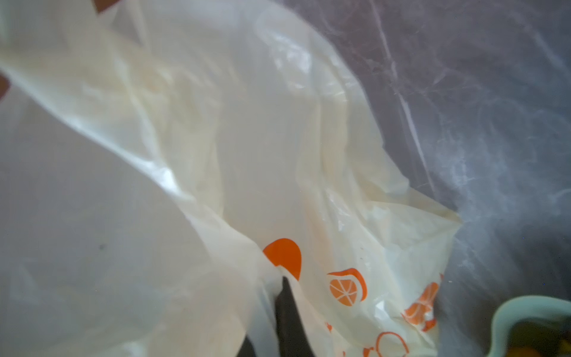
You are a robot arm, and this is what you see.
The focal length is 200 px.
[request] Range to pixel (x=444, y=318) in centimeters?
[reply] Maybe 20.5 centimeters.
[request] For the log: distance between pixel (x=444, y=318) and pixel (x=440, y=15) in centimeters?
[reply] About 30.5 centimeters.
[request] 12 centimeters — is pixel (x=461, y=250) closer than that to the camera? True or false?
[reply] False
